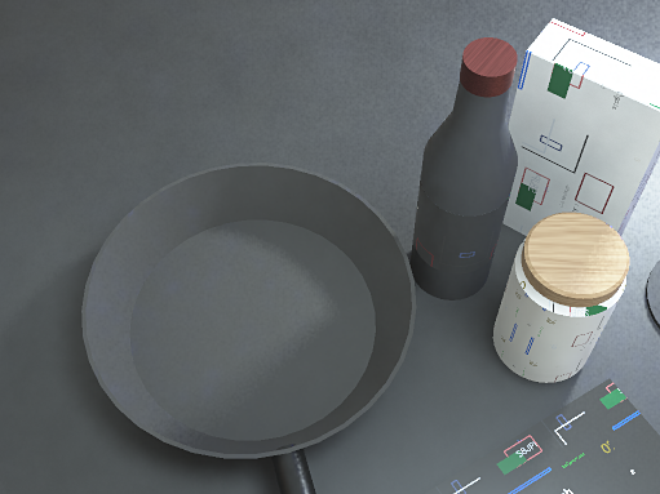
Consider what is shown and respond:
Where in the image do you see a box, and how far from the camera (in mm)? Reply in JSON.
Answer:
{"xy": [588, 127], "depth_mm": 599}

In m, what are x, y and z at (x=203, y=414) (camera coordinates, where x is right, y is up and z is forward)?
(-0.090, -0.120, 0.648)

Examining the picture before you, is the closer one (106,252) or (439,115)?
(106,252)

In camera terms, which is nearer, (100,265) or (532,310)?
(532,310)

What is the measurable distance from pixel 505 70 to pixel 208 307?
11.76 inches

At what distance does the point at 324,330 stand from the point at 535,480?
0.588 ft

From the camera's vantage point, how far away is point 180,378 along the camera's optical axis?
2.174ft

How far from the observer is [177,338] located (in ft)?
2.231

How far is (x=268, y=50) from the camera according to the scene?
0.839 m

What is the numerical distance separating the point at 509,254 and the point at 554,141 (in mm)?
121

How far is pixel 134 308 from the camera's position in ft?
2.275

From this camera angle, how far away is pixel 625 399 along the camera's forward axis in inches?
25.23

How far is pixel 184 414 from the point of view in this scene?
0.648 metres

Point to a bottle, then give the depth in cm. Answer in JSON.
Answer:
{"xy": [466, 178], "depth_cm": 57.5}

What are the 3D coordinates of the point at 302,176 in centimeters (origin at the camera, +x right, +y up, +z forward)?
(-2.1, 5.5, 71.1)

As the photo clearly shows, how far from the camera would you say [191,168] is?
2.523 ft

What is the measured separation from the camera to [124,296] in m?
0.687

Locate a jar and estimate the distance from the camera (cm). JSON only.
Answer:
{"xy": [559, 296], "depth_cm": 56.2}

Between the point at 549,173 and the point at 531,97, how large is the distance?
0.069m
